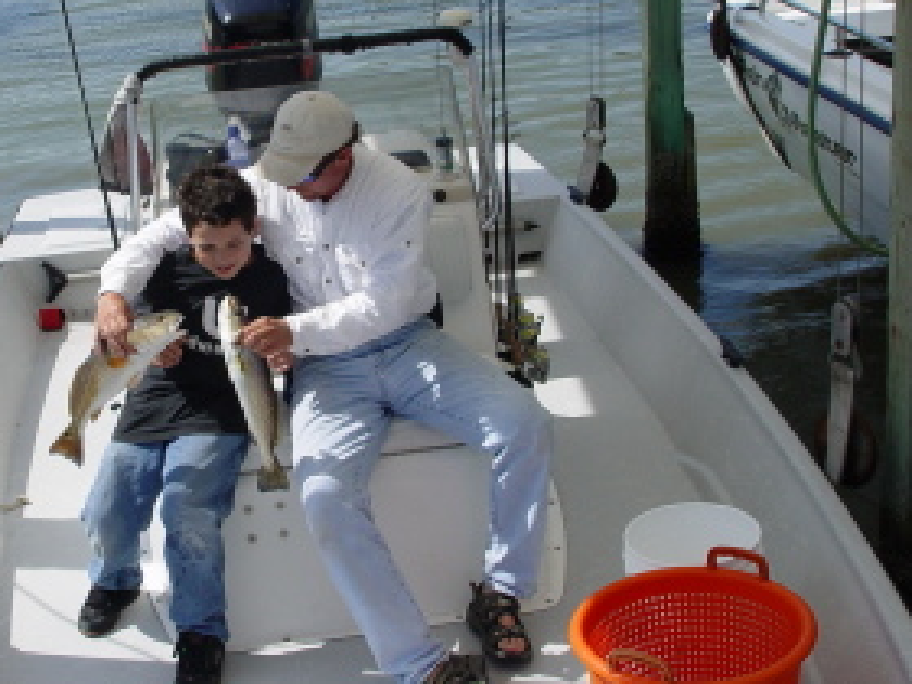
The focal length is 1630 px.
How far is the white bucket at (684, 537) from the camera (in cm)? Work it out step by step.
Opposite edges: (622, 538), (762, 536)
Real size ≈ 36.9 cm
Apparent size = √((762 − 622)² + (538 − 536)²) = 140 px
Distance from the camera = focal length × real size / apparent size = 1630 × 36.9 / 140 = 429.6 cm
